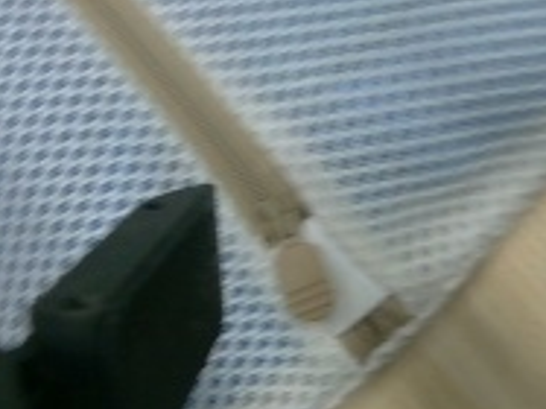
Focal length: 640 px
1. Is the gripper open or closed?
Can't tell from this view
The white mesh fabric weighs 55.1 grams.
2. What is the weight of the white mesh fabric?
55.1 grams
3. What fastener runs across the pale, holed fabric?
Zipper
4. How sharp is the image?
The image is blurry, with soft edges and little fine detail.
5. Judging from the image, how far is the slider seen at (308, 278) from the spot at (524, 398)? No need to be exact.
about 2 inches
